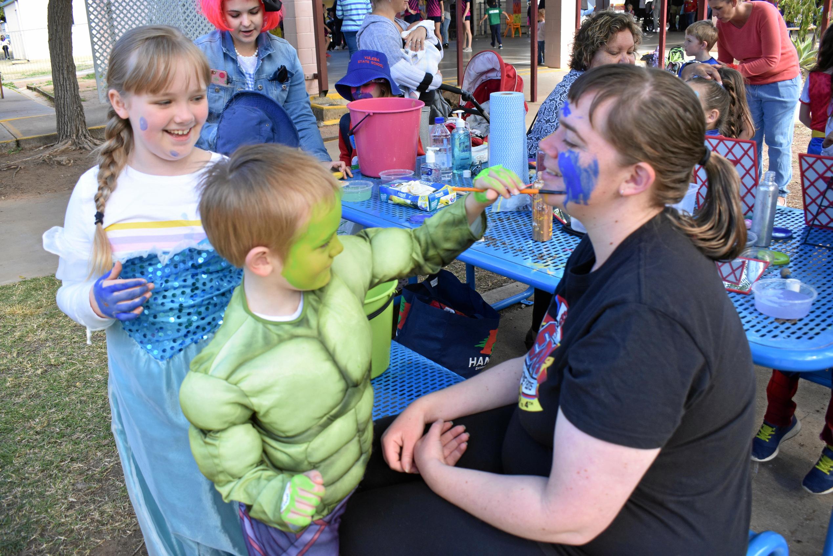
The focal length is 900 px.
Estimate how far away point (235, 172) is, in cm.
131.6
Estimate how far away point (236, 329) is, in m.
1.340
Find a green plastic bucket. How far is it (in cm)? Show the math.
Location: (380, 325)
Edges: (378, 375), (381, 283)
Size in the image = sqrt((381 - 378)^2 + (375 - 283)^2) = 92 px
Physical size ≈ 20.0 cm
Distance from the camera = focal length * physical size / size in the image = 900 * 20.0 / 92 = 195.7 cm
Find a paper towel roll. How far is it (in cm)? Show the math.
Location: (508, 140)
Edges: (505, 92), (513, 209)
Size in the image = sqrt((513 - 505)^2 + (209 - 92)^2) = 117 px
Physical size ≈ 27.7 cm
Distance from the camera = focal length * physical size / size in the image = 900 * 27.7 / 117 = 213.1 cm
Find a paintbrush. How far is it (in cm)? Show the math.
Location: (522, 191)
Edges: (451, 188), (566, 192)
Size in the image = sqrt((566 - 451)^2 + (192 - 188)^2) = 115 px
Physical size ≈ 20.0 cm
Distance from the camera = focal length * physical size / size in the image = 900 * 20.0 / 115 = 156.5 cm
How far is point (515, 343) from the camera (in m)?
2.665
